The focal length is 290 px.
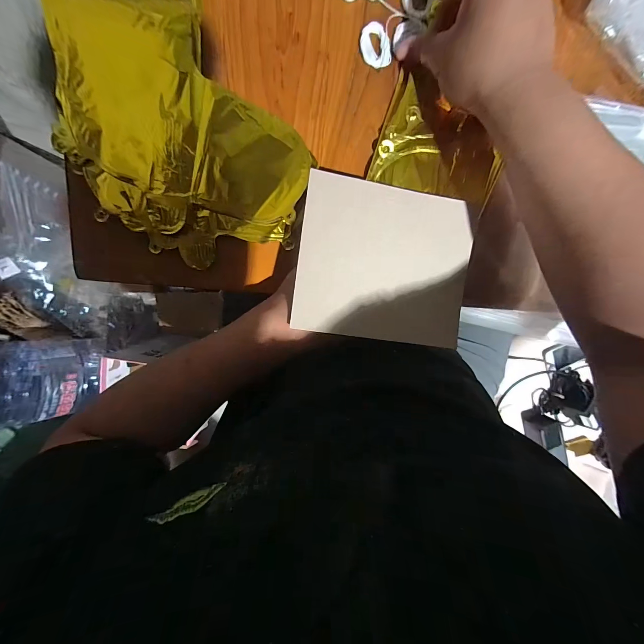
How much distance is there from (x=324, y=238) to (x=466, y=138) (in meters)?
0.191

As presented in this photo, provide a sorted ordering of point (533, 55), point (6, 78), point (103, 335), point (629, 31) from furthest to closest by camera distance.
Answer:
point (103, 335) → point (6, 78) → point (629, 31) → point (533, 55)

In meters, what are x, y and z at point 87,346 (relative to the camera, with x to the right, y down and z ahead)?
(-0.757, 0.078, 0.925)

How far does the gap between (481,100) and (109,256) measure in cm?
40.6

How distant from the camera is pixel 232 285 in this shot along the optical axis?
1.139ft

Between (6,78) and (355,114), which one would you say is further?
(6,78)

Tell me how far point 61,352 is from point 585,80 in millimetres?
1246

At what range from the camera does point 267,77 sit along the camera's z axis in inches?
12.08

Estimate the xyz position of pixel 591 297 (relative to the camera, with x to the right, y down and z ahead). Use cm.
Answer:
(22.5, -2.0, 24.0)

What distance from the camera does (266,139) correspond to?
0.310m

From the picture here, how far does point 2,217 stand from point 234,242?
889 mm

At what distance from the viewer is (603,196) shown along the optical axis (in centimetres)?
21.1

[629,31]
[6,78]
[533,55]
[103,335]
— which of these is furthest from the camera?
[103,335]

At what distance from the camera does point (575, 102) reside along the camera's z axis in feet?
0.715

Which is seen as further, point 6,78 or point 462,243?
point 6,78

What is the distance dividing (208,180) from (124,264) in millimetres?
140

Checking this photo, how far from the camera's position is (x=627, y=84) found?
0.304m

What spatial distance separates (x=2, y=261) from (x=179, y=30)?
91.7 centimetres

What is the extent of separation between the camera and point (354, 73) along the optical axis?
12.09 inches

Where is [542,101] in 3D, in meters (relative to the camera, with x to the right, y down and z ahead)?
(0.169, -0.168, 0.219)

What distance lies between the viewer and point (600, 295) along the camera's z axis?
0.234m

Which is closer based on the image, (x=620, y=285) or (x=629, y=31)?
(x=620, y=285)

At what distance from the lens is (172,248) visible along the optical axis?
1.078 ft
